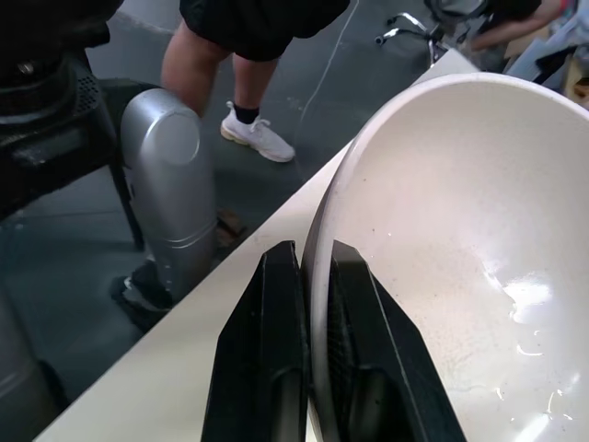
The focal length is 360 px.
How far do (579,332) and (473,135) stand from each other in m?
0.084

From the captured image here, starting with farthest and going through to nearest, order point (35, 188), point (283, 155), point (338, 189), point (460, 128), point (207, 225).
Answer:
point (283, 155)
point (207, 225)
point (35, 188)
point (460, 128)
point (338, 189)

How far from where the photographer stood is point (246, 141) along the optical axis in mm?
1133

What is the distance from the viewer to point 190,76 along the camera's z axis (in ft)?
2.541

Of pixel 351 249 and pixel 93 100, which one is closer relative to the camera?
pixel 351 249

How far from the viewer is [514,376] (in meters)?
0.131

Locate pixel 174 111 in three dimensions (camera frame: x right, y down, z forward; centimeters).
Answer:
(-11.7, -11.0, 37.0)

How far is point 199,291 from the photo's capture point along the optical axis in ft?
0.798

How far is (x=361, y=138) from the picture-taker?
0.080 m

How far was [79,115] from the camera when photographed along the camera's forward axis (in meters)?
0.298

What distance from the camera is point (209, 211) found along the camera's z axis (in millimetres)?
456

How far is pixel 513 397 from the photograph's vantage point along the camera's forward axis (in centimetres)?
12.8

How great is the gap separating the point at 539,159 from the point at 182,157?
33.7 centimetres

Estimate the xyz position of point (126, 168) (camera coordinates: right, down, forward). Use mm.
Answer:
(-177, -56, 393)

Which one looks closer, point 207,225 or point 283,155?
point 207,225

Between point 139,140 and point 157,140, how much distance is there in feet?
0.058

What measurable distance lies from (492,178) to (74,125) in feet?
1.011

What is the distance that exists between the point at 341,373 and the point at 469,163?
0.322ft

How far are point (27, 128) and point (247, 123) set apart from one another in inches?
33.86

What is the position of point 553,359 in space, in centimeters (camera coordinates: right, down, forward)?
(9.8, 5.2, 13.2)

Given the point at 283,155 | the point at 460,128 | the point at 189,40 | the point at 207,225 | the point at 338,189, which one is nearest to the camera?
the point at 338,189

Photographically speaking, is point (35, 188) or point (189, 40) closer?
point (35, 188)

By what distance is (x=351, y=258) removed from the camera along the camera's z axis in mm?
75
